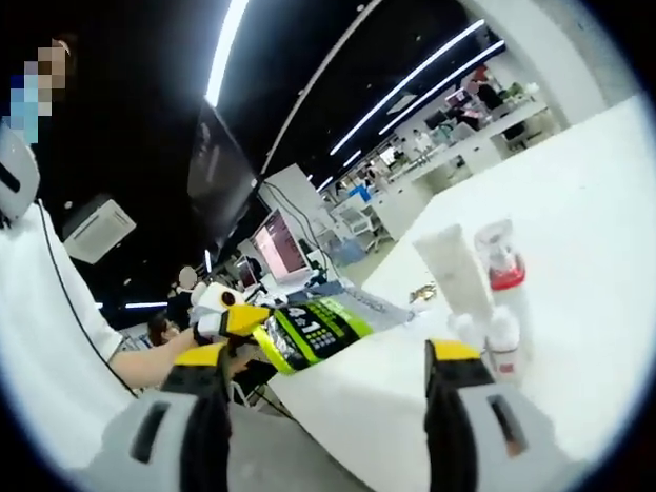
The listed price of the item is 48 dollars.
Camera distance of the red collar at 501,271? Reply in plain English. I'd say 14.9 cm.
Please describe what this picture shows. A wide-angle view of an office shows a gripper with yellow-tipped jaws near a white table, on which several small containers stand, while another yellow-tipped device is at a green and black packet and people and desks appear in the background.
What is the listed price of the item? The listed price of the item is 48 dollars.
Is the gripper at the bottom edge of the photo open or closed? Open
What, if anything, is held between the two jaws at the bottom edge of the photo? Nothing
